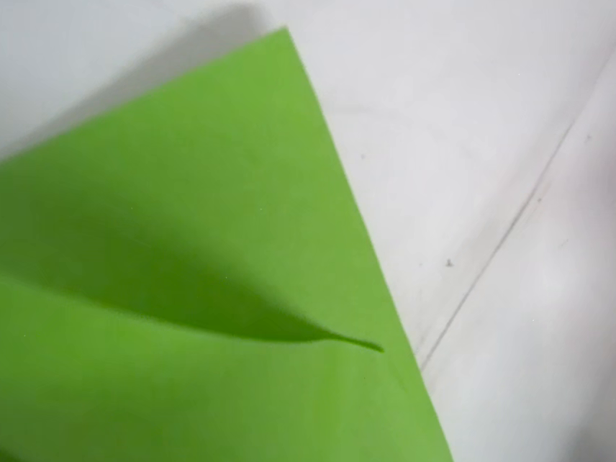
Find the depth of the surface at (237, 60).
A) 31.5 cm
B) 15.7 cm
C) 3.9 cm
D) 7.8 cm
D)
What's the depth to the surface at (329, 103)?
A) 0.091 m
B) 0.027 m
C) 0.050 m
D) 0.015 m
A)
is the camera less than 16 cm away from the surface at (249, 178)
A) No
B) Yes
B)
